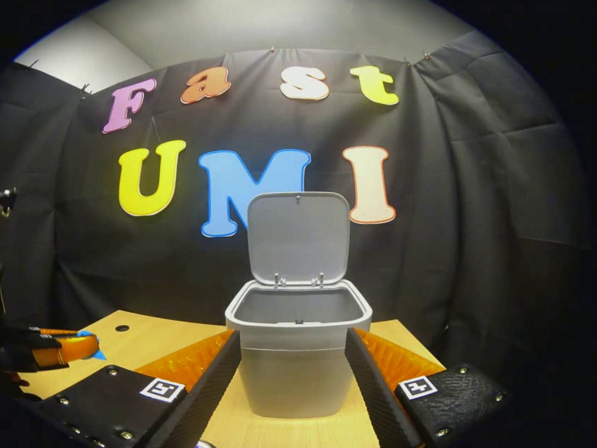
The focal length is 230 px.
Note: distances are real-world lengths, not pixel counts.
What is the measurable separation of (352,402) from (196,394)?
1.443ft

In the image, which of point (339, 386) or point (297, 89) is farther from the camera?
point (297, 89)

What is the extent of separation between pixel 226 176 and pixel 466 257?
0.885m

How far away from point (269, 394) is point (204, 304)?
0.479m

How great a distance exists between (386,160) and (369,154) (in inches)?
2.65

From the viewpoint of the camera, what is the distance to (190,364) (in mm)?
83

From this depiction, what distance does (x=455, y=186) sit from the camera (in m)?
0.682

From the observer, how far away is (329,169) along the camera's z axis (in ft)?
2.235

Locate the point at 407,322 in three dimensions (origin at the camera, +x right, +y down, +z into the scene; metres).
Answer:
(0.419, 0.412, 0.697)

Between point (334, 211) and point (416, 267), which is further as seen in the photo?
point (416, 267)

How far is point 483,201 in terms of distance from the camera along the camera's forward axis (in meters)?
0.576

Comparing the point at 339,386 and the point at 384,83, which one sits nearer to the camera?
the point at 339,386

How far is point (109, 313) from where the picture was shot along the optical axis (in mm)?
564

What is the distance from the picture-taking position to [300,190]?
672mm

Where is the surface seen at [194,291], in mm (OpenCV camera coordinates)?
(-337, 242, 643)

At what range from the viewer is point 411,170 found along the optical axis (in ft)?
2.301

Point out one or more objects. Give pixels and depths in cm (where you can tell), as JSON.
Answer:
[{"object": "bin", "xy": [294, 373], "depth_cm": 24.0}, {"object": "paper", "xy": [99, 355]}, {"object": "lid", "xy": [298, 236], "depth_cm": 42.8}]

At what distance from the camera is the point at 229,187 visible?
0.654 meters
